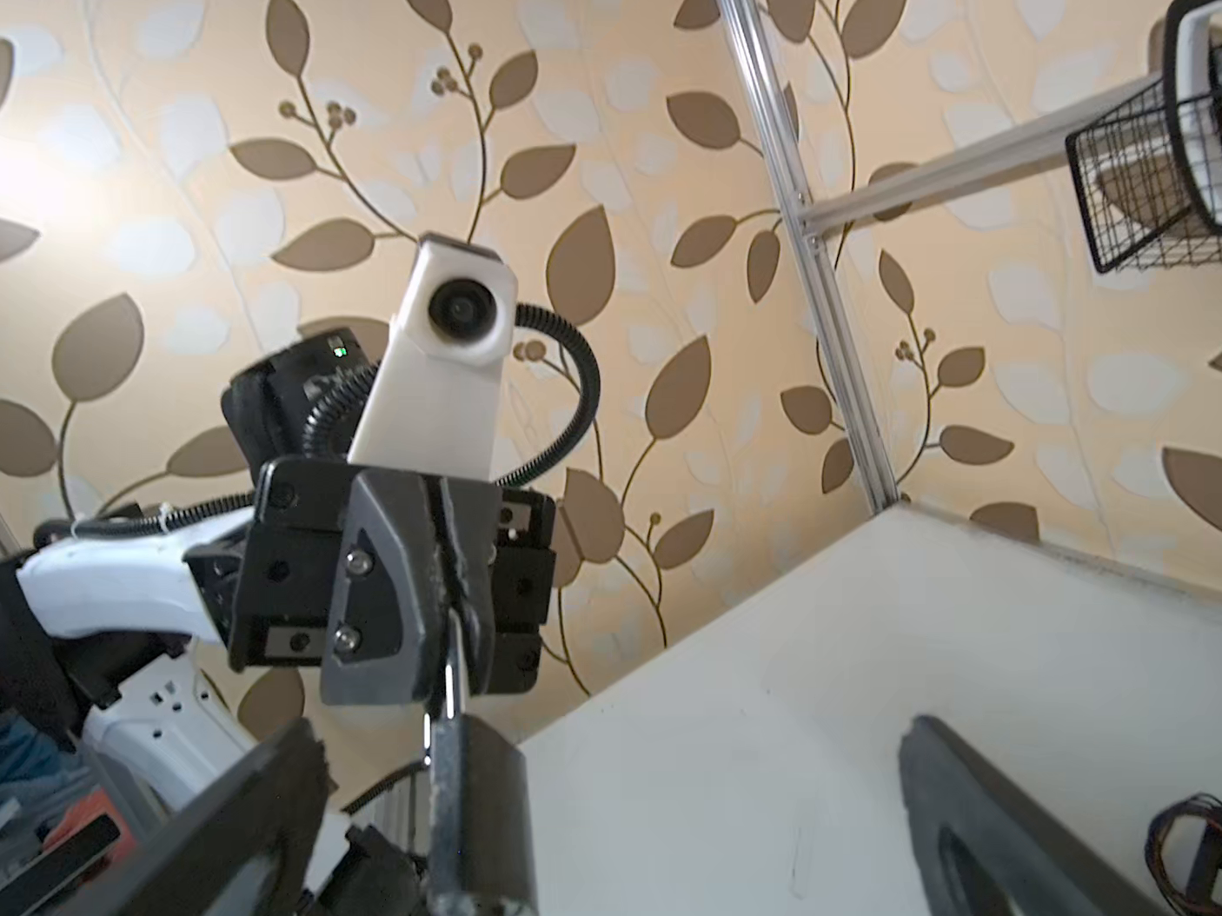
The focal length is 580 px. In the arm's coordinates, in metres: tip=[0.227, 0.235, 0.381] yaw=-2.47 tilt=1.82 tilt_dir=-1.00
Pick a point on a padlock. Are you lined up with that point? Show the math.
Padlock: pixel (495, 820)
Going straight down, the gripper lands: below the picture
Error right in the picture: about -0.027 m
Error up in the picture: about 0.010 m
Picture right, in the arm's axes = (cos(yaw), sin(yaw)) = (cos(-2.47), sin(-2.47)) = (-0.783, -0.622)
Picture up, in the arm's axes = (-sin(yaw), cos(yaw)) = (0.622, -0.783)
Move = error right * picture right + error up * picture up = -0.027 * (-0.783, -0.622) + 0.010 * (0.622, -0.783) = (0.027, 0.009) m
Target = tip + move = (0.227, 0.235) + (0.027, 0.009) = (0.254, 0.244) m
Distance to move = sqrt(0.027^2 + 0.009^2) = 0.028 m
Lined up (within 0.02 m)? 0.028 >= 0.02, so no
